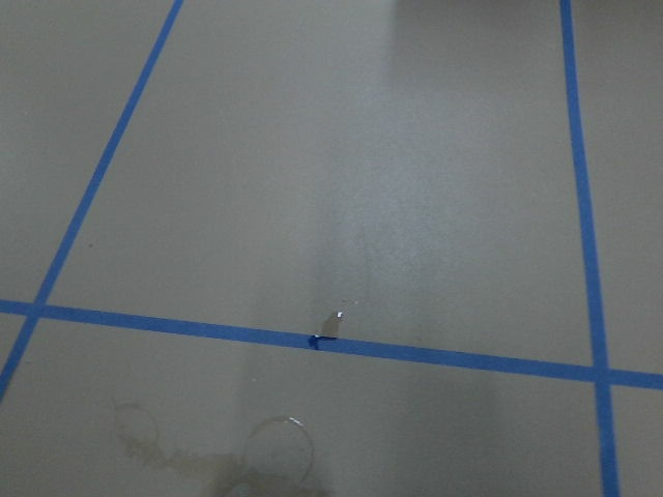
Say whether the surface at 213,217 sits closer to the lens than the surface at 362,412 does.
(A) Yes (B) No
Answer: (B) No
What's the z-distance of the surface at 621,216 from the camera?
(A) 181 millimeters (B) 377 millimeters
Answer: (B) 377 millimeters
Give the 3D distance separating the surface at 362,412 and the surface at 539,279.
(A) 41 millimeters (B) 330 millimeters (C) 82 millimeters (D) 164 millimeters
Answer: (D) 164 millimeters
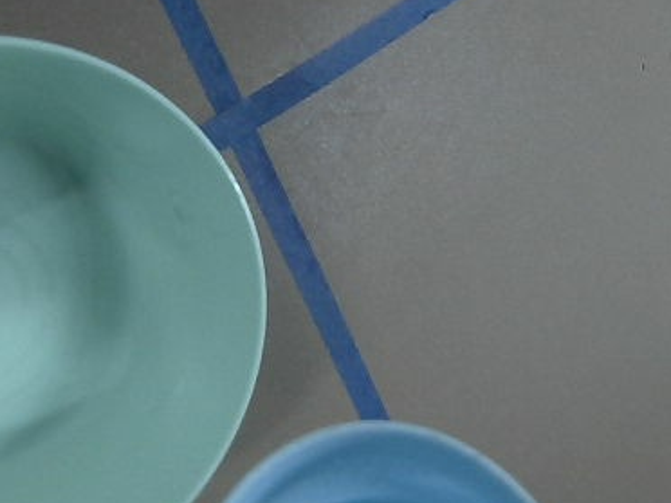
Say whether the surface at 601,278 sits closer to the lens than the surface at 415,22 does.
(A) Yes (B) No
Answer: (B) No
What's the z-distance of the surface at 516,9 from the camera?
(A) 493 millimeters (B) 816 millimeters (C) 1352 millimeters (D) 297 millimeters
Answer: (D) 297 millimeters
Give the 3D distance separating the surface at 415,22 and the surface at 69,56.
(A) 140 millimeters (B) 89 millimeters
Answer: (A) 140 millimeters
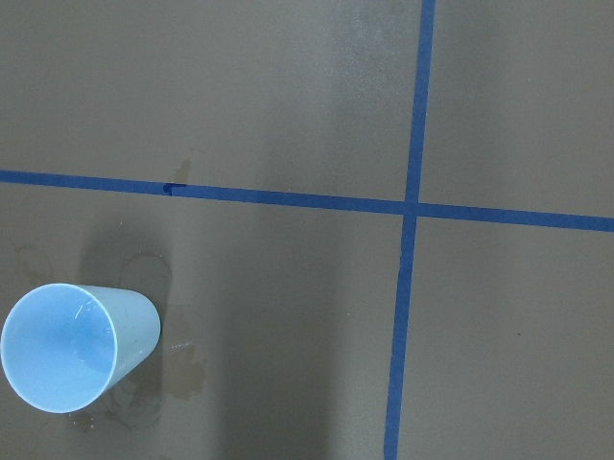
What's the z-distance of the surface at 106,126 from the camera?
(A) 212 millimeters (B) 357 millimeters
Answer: (B) 357 millimeters
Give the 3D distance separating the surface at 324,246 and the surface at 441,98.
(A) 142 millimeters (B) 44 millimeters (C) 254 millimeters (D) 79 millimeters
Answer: (A) 142 millimeters
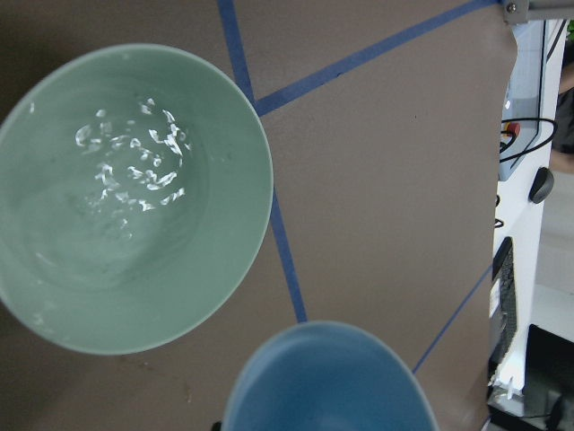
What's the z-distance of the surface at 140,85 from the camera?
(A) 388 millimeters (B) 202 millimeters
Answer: (B) 202 millimeters
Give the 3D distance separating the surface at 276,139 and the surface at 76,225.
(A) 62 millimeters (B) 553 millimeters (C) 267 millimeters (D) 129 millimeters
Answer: (D) 129 millimeters
